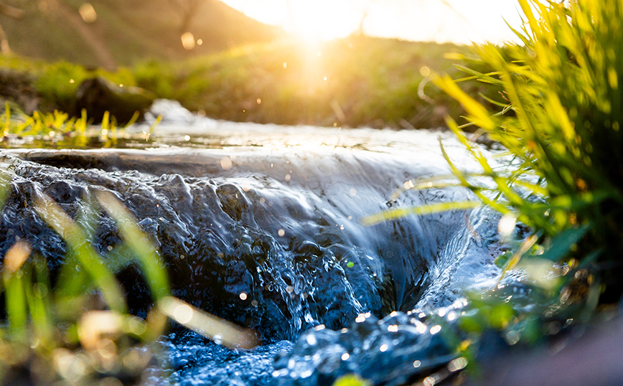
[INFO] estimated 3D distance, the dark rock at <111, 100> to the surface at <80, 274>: 45.8 inches
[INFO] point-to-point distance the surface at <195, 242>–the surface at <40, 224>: 6.8 inches
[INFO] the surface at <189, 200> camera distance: 22.4 inches
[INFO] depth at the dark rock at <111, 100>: 59.6 inches
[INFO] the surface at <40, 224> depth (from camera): 20.2 inches
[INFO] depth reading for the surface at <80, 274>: 19.7 inches
